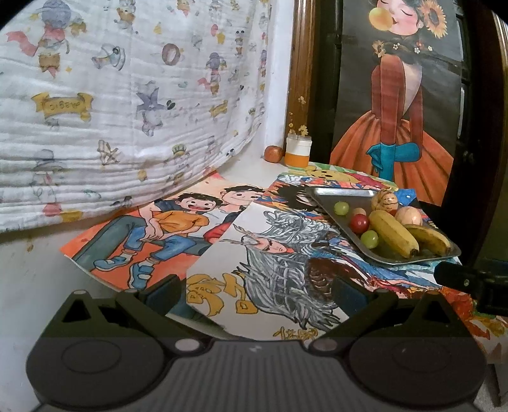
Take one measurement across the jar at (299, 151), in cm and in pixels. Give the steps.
Actual size ≈ 7.7 cm
Edge pixels: (285, 149), (309, 153)
Size in the image = √((309 − 285)² + (153 − 149)²) = 24 px
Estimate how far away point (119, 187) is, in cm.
25.2
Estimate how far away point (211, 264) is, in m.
0.22
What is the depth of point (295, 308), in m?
0.17
